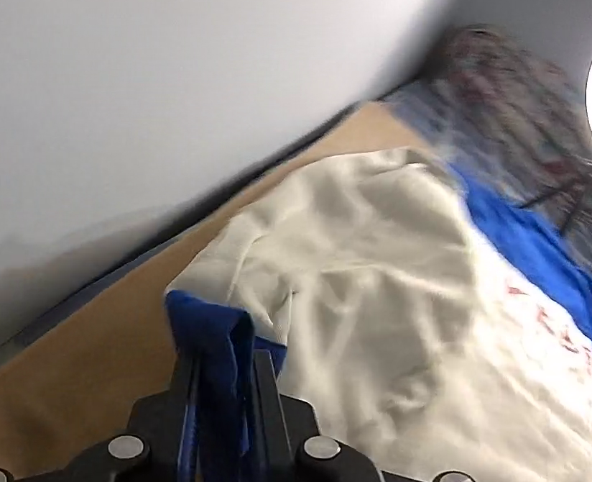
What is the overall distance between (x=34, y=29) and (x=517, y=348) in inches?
14.77

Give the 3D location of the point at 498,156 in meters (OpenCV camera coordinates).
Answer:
(0.511, -0.209, 1.025)

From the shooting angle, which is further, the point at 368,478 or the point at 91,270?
the point at 91,270

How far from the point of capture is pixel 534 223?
565mm

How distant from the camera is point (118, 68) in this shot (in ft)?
0.51

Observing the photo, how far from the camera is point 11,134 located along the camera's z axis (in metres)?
0.13

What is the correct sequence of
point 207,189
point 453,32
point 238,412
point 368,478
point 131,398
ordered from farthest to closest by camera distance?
point 453,32 → point 207,189 → point 131,398 → point 238,412 → point 368,478

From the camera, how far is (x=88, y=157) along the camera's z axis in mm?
172

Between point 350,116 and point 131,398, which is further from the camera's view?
point 350,116

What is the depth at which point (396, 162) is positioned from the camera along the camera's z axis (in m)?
0.49

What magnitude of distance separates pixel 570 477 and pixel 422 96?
2.919 ft

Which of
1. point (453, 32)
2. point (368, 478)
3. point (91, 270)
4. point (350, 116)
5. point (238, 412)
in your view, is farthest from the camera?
point (453, 32)

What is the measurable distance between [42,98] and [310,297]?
181 millimetres

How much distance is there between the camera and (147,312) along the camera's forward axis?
0.19 m

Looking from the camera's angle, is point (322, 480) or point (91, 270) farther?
point (91, 270)

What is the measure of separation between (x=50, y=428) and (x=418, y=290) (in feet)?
0.77

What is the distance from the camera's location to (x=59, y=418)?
0.460 feet

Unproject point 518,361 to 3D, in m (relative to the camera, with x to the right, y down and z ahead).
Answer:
(0.182, 0.093, 0.319)

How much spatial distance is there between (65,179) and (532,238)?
54.9 centimetres

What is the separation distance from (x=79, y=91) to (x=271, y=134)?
0.720 feet

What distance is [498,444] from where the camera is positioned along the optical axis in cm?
24.4

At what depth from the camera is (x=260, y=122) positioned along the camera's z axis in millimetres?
319

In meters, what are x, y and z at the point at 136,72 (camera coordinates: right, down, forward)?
(-0.063, -0.071, 0.167)
